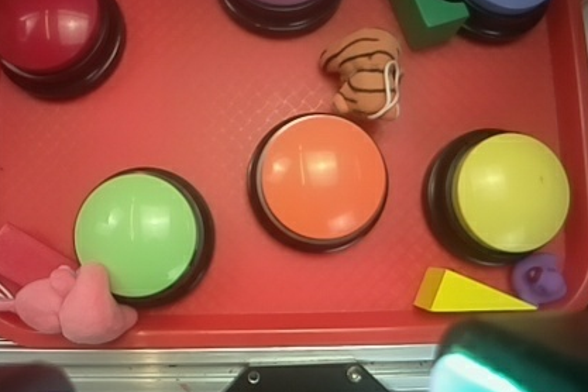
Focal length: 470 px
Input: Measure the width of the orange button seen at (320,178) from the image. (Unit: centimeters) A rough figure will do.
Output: Roughly 8 cm
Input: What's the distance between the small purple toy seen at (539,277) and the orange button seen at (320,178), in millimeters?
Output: Roughly 155 mm
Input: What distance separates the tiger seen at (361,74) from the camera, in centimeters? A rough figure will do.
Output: Roughly 27 cm
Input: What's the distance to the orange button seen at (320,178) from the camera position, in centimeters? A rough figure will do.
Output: Roughly 26 cm
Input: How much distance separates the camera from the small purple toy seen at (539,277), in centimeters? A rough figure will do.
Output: Roughly 29 cm
